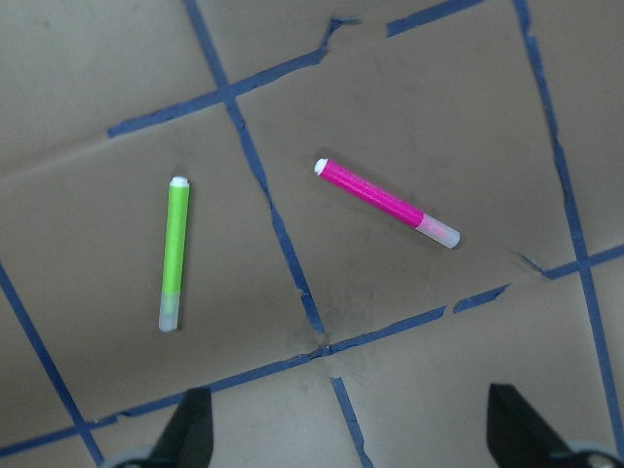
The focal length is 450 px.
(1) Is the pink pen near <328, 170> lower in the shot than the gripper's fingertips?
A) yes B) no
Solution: B) no
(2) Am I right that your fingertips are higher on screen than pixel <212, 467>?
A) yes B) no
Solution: A) yes
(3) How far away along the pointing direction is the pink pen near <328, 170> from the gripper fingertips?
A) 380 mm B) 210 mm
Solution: B) 210 mm
